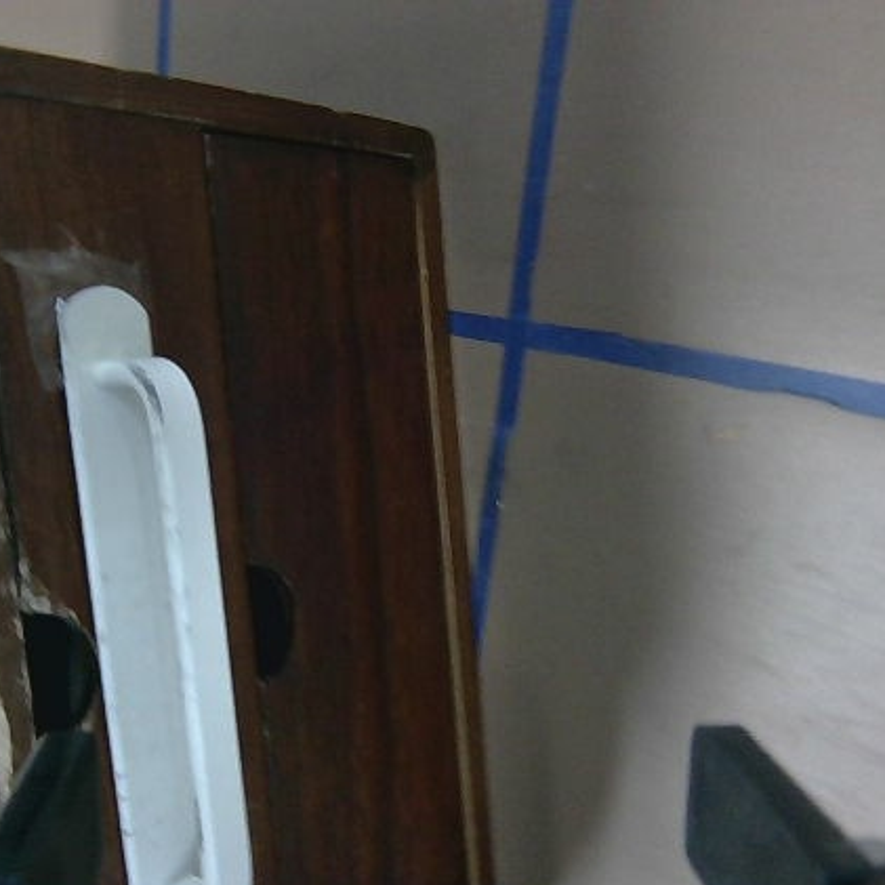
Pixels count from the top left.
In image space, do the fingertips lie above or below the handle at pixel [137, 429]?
below
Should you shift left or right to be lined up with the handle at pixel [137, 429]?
left
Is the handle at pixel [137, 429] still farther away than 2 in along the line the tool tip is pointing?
yep
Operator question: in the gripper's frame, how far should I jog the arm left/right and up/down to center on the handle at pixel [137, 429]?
2.6 in left and 1.3 in up
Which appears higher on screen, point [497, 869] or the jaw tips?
the jaw tips
